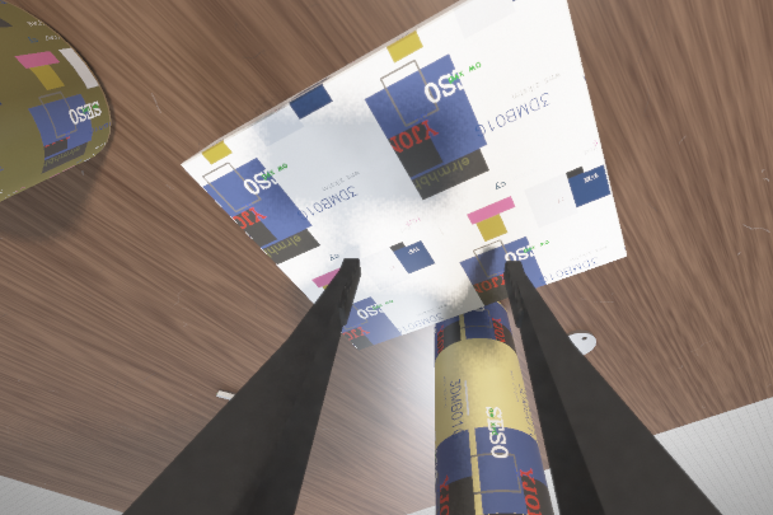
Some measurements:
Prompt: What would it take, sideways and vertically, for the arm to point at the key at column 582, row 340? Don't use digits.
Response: Right: one hundred thirteen millimetres; down: one hundred twenty-one millimetres

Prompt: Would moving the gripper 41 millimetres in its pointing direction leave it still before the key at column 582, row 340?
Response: Yes

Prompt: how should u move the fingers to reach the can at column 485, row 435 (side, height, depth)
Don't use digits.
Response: Right: twenty-four millimetres; down: seventy-five millimetres; back: twenty-nine millimetres

